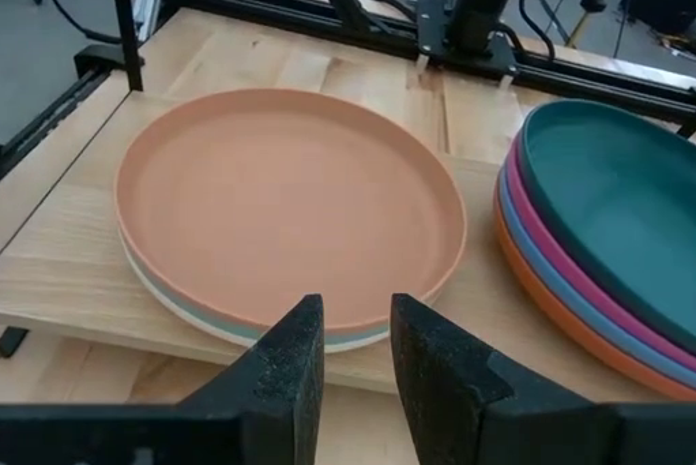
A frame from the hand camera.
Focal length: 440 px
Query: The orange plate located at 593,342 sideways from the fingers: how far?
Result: 12.2 centimetres to the right
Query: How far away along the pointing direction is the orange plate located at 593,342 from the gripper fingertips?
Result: 8.5 centimetres
